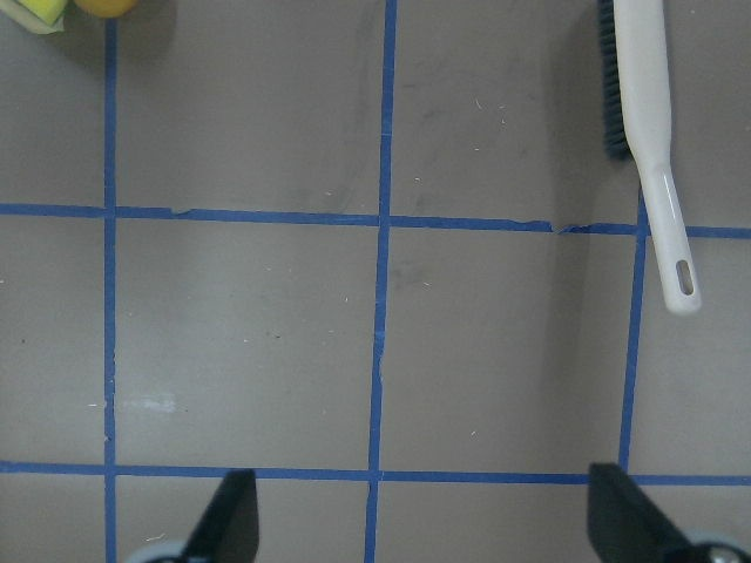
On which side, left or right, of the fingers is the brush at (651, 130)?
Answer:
right
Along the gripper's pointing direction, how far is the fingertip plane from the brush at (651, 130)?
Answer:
approx. 0.293 m
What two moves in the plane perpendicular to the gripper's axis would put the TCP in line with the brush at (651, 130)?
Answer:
0.204 m to the right, 0.150 m up
